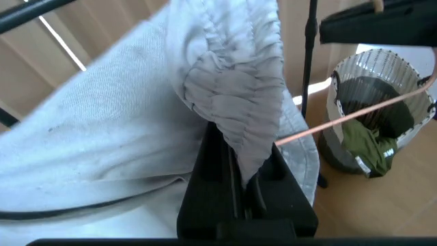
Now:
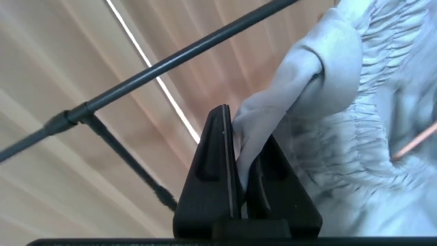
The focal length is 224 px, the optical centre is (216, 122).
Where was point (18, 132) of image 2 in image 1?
out of view
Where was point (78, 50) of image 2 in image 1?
out of view
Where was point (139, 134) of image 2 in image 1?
[34, 99]
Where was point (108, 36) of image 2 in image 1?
out of view
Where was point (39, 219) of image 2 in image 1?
out of view
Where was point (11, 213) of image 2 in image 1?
out of view
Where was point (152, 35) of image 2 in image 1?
out of view
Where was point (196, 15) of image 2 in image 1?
out of view
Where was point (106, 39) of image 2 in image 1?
out of view
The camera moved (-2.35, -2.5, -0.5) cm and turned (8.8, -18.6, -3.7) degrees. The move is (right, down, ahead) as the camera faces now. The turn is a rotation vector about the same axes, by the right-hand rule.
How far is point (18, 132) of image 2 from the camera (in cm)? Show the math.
In image 1: out of view, so can't triangulate
Depth by eye ≈ 68.2 cm
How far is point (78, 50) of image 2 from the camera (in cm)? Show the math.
In image 1: out of view, so can't triangulate
Depth by eye ≈ 59.3 cm
